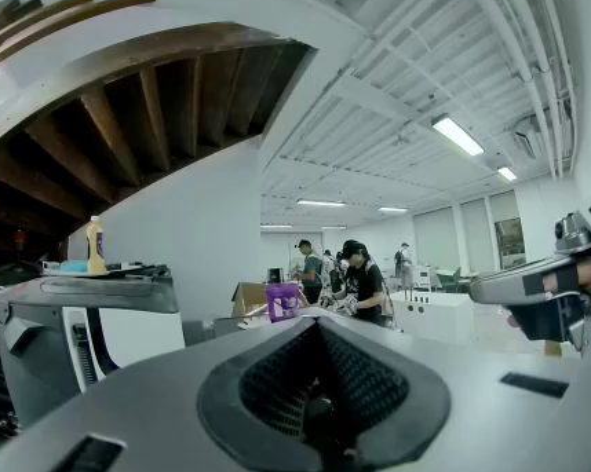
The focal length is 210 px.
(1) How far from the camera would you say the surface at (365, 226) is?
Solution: The surface at (365, 226) sits about 5786 mm away.
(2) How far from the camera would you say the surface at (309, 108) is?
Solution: The surface at (309, 108) sits about 1584 mm away.
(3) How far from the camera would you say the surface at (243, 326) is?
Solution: The surface at (243, 326) sits about 882 mm away.
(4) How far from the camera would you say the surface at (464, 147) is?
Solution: The surface at (464, 147) sits about 1887 mm away.
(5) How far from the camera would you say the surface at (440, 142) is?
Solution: The surface at (440, 142) sits about 2094 mm away.
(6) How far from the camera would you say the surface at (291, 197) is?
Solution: The surface at (291, 197) sits about 4762 mm away.
